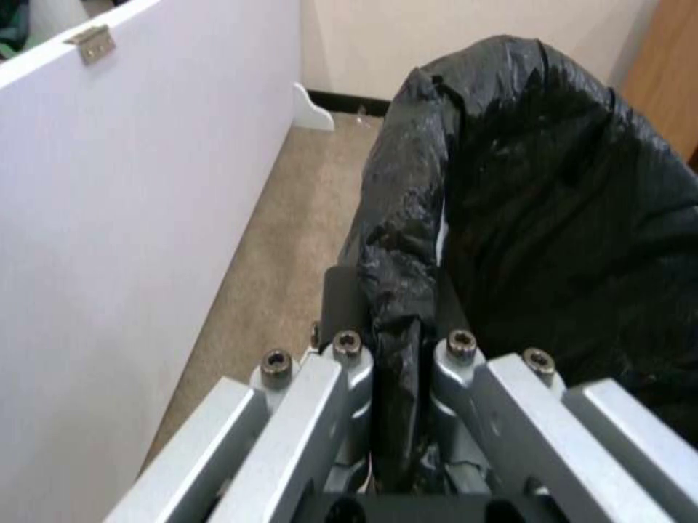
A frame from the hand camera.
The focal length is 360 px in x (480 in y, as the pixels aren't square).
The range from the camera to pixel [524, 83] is 144 millimetres.
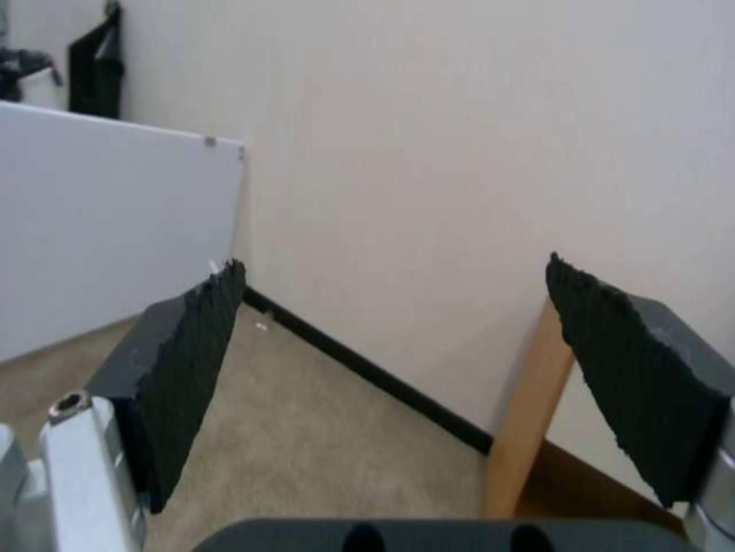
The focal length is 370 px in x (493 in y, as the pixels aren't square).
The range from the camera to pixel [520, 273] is 1031 millimetres.
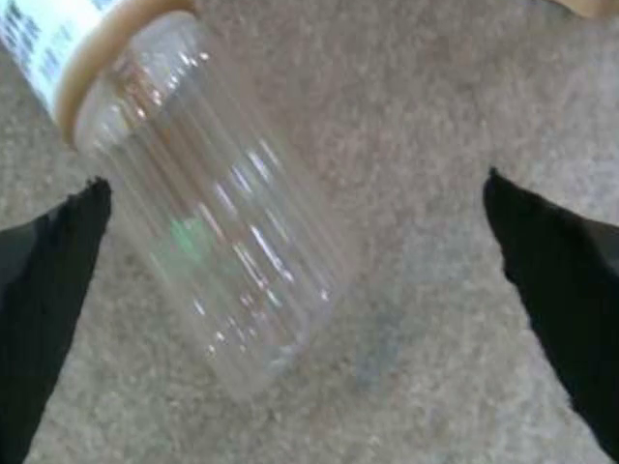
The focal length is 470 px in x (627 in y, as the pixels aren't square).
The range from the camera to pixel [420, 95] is 194 millimetres.
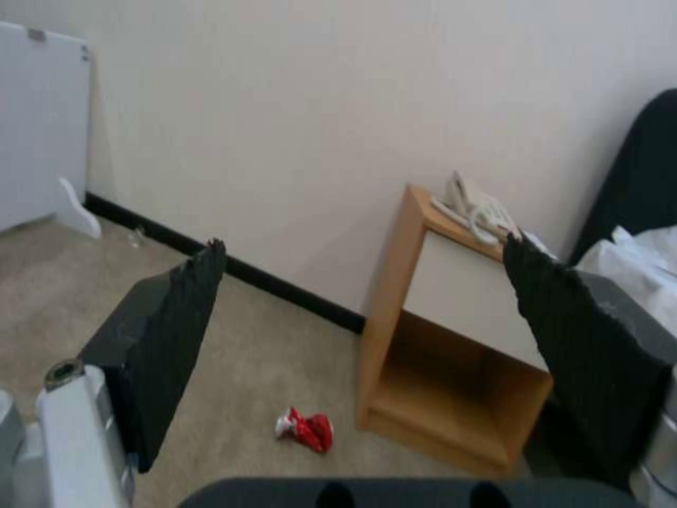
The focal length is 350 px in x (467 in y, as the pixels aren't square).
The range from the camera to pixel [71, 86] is 989 millimetres.
